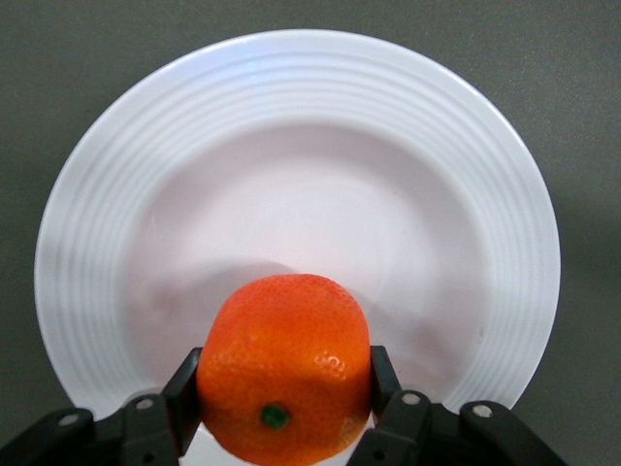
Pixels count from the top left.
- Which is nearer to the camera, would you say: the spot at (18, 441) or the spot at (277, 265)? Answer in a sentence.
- Measured from the camera, the closer of the spot at (18, 441) and the spot at (277, 265) is the spot at (18, 441).
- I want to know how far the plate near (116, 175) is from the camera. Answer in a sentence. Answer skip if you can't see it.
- The plate near (116, 175) has a depth from the camera of 5.5 inches.
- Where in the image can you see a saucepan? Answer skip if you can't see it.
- skip
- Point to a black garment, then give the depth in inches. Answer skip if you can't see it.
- skip
